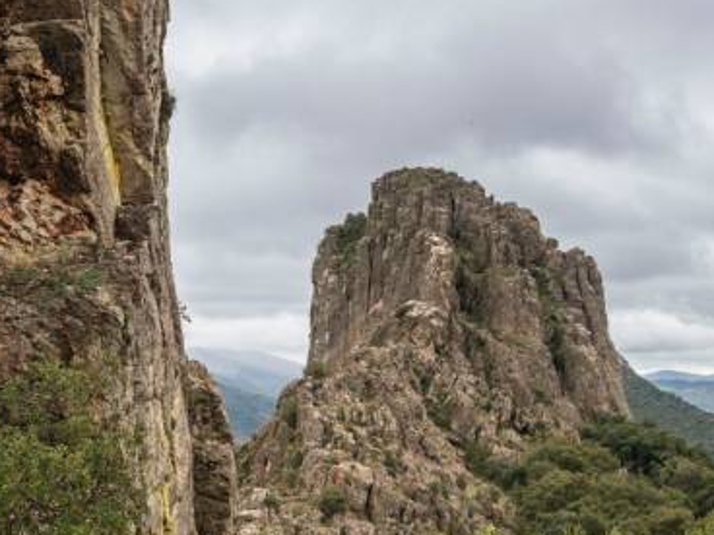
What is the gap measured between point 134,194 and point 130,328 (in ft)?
35.2

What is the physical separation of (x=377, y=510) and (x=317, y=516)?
622 cm

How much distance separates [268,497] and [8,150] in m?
49.9

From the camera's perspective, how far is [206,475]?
43.3 m

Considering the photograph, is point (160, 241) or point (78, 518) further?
point (160, 241)

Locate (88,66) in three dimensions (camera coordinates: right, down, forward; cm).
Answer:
(-1016, -766, 3493)

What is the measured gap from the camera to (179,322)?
45.3m

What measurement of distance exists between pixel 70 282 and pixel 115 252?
3291mm

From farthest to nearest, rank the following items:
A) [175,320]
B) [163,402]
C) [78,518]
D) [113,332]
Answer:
1. [175,320]
2. [163,402]
3. [113,332]
4. [78,518]

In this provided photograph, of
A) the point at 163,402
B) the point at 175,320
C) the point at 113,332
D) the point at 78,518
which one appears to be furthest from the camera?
the point at 175,320

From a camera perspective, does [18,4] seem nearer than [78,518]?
No

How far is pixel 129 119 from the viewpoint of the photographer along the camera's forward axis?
40.9 m

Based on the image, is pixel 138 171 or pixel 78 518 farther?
pixel 138 171

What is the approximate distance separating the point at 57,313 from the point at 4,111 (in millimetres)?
8586

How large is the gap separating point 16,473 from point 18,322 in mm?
8326

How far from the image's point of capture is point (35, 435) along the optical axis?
80.0 ft

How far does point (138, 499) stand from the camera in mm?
25399

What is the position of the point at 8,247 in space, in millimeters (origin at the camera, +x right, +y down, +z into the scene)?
(-11990, -663, 31808)

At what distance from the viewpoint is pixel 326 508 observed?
75918mm

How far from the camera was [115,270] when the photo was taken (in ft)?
106

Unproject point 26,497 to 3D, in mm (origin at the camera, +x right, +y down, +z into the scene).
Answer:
(-7826, 5528, 21560)

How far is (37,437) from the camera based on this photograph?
2507 cm

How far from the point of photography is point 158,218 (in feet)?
133
